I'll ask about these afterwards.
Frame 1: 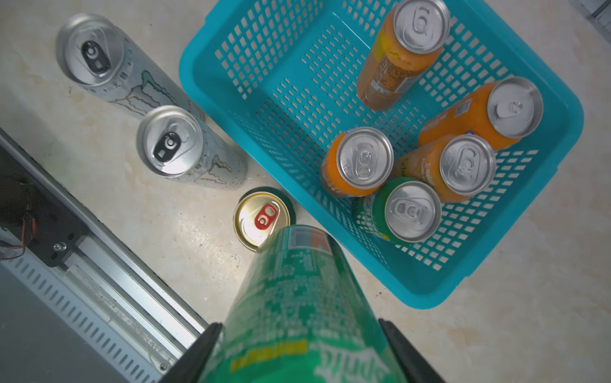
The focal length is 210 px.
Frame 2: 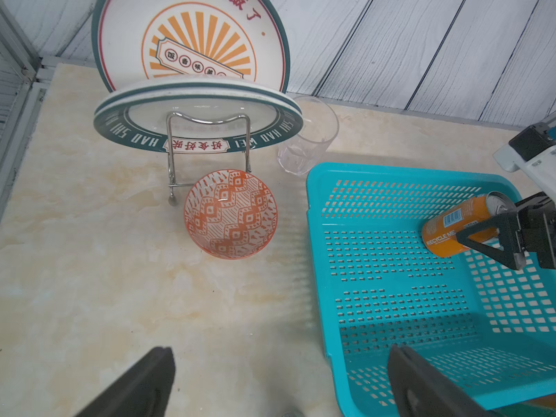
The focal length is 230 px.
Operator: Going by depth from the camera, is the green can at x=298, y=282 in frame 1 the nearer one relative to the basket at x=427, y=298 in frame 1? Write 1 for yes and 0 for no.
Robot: 1
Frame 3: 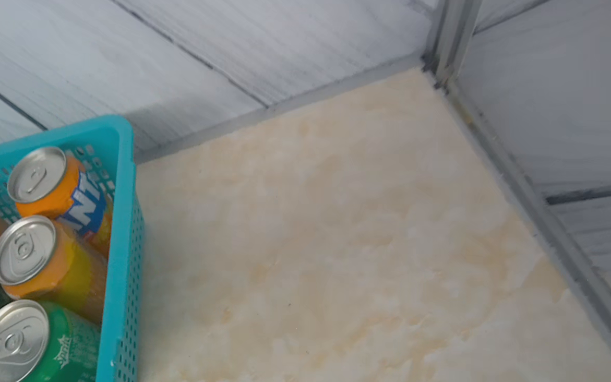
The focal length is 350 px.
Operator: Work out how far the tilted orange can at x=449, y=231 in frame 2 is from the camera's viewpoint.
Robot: Around 358 mm.
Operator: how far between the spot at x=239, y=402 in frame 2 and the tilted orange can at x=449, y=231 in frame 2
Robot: It comes to 367 mm.
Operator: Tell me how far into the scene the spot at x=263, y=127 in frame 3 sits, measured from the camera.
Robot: It's 426 mm away.
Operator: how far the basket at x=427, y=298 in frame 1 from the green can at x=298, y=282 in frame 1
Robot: Close to 204 mm.
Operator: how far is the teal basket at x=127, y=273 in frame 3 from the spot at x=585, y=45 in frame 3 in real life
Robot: Roughly 394 mm.
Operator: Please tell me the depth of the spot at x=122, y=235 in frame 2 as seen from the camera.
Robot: Estimated at 300 mm.
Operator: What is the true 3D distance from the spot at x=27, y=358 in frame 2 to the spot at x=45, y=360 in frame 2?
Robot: It's about 17 mm.
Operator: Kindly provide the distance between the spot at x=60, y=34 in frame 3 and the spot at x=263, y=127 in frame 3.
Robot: Best guess: 227 mm.
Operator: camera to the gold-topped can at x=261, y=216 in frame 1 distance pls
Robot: Approximately 208 mm.
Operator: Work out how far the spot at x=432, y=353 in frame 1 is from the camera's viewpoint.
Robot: Its depth is about 323 mm.
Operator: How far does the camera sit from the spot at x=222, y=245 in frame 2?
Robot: 312 mm, roughly.
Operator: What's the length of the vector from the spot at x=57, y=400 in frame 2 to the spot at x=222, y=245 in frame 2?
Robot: About 220 mm, straight-line.
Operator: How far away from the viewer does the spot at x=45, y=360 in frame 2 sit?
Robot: 233 mm from the camera.
